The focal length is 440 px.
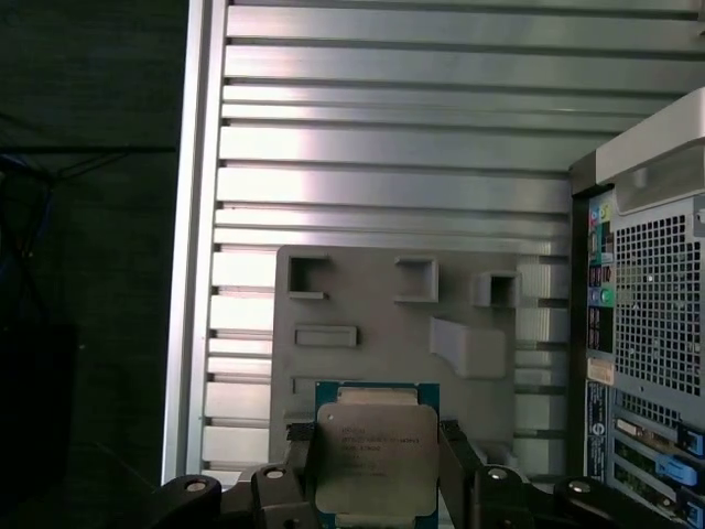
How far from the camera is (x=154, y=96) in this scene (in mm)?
1296

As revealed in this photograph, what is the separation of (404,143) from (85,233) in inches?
46.81

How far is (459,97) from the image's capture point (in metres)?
0.412

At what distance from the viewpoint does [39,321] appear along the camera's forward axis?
1.230 m

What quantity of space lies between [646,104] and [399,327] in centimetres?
31.6

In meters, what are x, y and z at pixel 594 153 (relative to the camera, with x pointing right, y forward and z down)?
(0.198, 0.352, -0.094)

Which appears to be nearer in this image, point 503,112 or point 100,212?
point 503,112

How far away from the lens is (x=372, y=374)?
0.391 metres

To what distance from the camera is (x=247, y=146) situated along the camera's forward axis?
1.353 ft

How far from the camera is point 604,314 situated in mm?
357

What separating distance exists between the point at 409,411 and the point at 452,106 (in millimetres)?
339

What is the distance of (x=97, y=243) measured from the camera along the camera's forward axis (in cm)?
126.4

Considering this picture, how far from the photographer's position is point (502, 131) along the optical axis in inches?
16.15

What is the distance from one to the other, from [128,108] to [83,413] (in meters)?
0.898

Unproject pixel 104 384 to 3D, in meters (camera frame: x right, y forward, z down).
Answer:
(-0.700, 1.232, 0.327)

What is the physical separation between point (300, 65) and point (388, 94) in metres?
0.089

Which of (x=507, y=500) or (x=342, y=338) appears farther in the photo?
(x=342, y=338)

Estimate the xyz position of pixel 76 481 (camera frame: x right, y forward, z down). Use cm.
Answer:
(-77.0, 121.6, 59.6)

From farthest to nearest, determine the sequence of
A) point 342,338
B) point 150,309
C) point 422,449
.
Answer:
1. point 150,309
2. point 342,338
3. point 422,449

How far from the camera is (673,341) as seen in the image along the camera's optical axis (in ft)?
0.905

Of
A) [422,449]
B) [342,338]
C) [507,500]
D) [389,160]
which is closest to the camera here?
[507,500]

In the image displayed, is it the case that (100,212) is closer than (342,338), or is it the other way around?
(342,338)

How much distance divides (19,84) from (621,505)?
5.670 ft
